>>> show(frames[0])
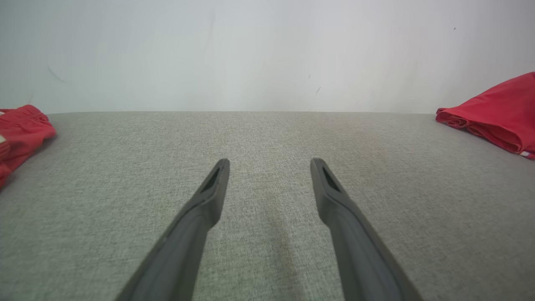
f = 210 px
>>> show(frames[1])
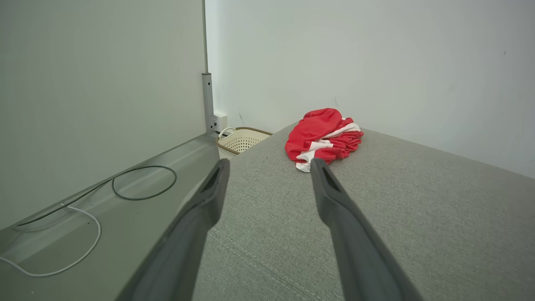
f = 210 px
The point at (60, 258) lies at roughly 0.497 m from the camera.
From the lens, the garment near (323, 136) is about 0.386 m away.
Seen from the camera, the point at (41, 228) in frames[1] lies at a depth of 0.563 m.
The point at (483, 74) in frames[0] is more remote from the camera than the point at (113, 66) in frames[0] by 0.229 m.
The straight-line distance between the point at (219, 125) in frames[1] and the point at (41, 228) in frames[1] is 0.709 m.
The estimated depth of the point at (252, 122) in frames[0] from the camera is 0.284 m.
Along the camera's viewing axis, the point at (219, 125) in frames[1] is 1.011 m out.
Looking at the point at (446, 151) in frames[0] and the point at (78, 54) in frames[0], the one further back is the point at (78, 54) in frames[0].
